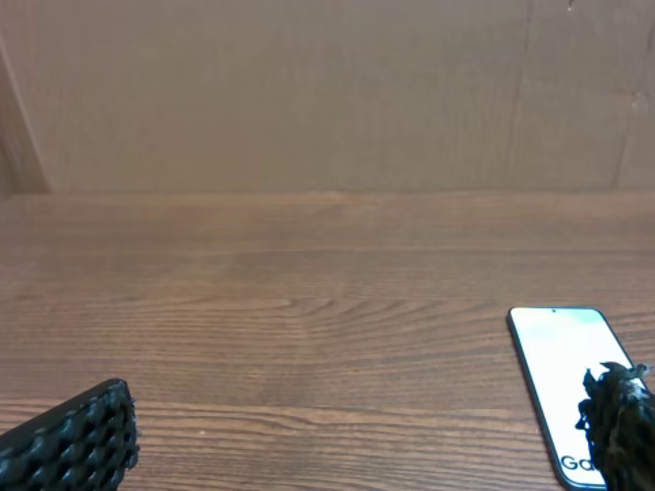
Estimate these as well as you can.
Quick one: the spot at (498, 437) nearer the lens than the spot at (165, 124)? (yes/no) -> yes
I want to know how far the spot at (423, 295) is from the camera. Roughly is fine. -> 0.40 m
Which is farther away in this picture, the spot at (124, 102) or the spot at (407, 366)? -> the spot at (124, 102)
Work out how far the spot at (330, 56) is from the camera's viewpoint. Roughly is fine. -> 0.55 m
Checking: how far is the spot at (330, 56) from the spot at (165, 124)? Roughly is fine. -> 0.24 m
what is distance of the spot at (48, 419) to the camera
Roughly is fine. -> 0.07 m
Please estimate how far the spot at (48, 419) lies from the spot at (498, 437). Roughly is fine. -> 0.27 m
